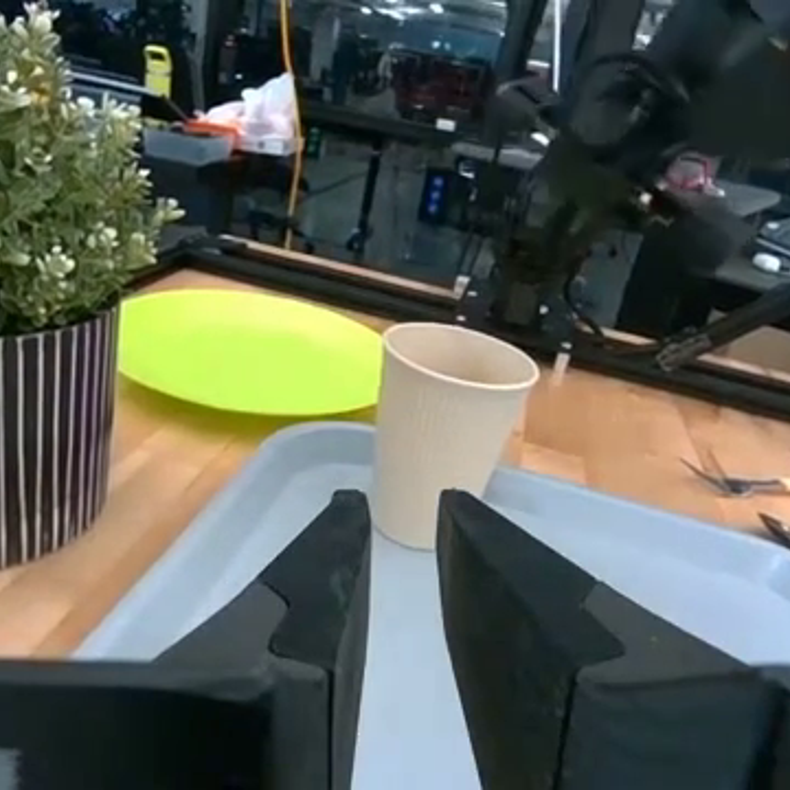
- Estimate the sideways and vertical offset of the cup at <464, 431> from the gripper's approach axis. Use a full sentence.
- To center the cup at <464, 431> on the tool axis, the gripper moves 56 mm to the right and 85 mm down.
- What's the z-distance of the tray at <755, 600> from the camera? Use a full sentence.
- Seen from the camera, the tray at <755, 600> lies at a depth of 414 mm.
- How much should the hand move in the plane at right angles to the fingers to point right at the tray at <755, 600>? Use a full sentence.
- Getting the TCP in line with the tray at <755, 600> takes 236 mm to the right and 195 mm down.
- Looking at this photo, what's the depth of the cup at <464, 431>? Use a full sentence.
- The cup at <464, 431> is at a depth of 371 mm.
